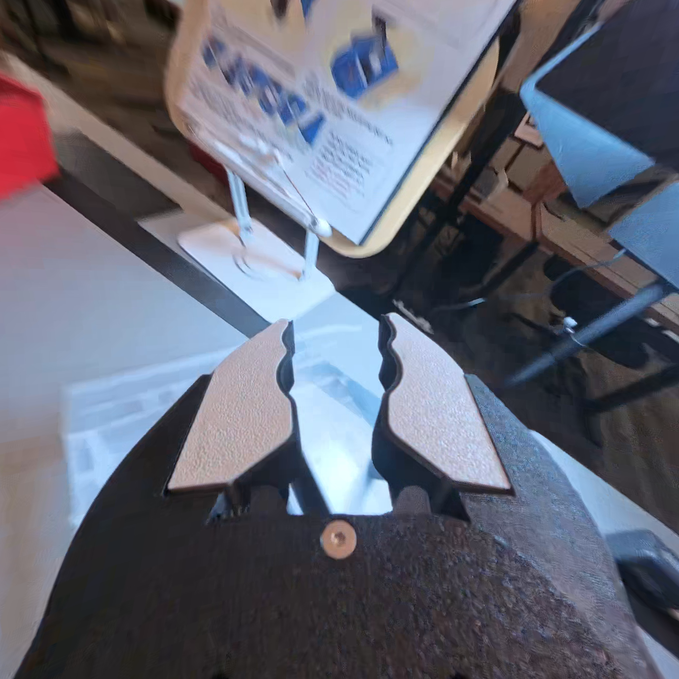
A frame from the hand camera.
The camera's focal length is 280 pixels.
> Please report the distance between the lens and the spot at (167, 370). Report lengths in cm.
Maybe 32.2 centimeters.
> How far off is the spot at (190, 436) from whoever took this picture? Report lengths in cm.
Somewhere near 7.2 centimeters.
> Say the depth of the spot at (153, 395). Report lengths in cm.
That's 30.0 centimeters.
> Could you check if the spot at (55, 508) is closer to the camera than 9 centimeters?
No
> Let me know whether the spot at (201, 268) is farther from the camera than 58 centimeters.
No
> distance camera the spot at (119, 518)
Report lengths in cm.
About 5.6 centimeters.
